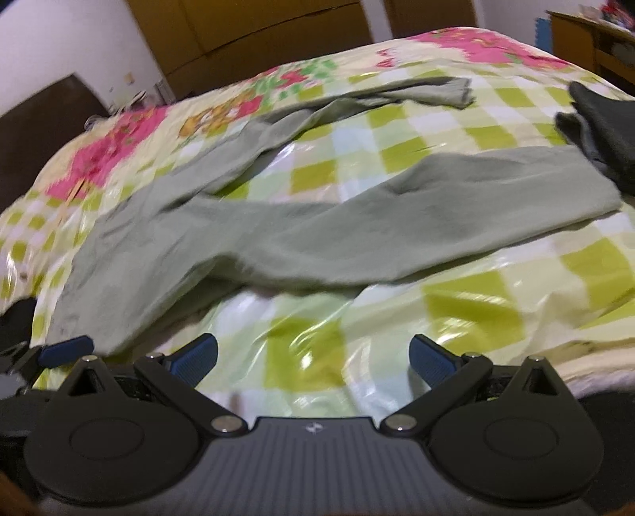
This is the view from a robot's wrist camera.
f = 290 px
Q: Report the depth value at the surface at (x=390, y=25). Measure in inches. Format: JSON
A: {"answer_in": 79.0}
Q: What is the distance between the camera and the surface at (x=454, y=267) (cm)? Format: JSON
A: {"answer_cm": 19.6}
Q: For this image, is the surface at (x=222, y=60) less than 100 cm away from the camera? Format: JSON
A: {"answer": false}
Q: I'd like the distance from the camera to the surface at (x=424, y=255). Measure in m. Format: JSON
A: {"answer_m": 0.214}
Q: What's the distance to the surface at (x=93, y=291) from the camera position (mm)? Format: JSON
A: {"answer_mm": 326}
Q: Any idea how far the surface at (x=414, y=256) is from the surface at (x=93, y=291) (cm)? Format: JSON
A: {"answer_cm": 39.8}
